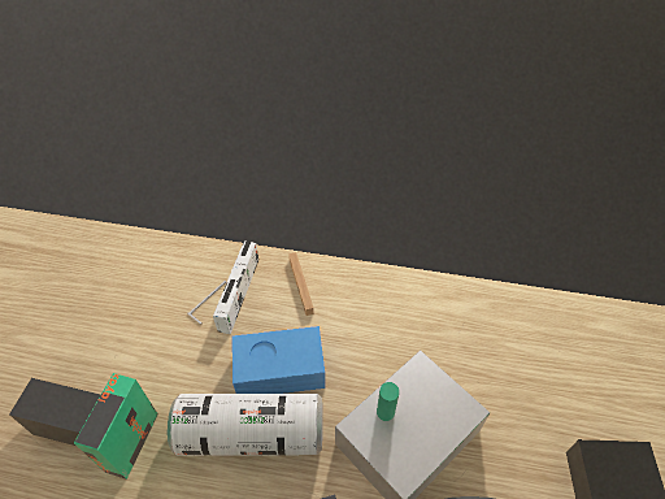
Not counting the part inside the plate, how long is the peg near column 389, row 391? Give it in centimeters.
4
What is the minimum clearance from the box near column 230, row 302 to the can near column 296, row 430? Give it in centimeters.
8
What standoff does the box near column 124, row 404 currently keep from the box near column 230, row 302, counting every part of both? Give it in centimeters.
10
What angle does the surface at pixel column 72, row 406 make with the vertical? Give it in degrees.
90
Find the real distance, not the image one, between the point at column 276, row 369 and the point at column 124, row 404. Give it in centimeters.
14
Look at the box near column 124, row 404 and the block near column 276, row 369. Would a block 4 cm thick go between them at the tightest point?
yes
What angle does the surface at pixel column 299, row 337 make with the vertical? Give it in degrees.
90
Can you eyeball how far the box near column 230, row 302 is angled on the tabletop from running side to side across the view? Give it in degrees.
77
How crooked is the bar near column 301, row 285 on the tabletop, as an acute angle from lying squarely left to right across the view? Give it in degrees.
74
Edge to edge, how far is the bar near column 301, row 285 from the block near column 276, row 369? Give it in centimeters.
3
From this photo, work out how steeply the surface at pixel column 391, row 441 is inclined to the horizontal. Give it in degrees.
0
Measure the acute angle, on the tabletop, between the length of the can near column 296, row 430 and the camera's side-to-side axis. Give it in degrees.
0
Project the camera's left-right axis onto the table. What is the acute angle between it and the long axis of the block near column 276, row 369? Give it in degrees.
7
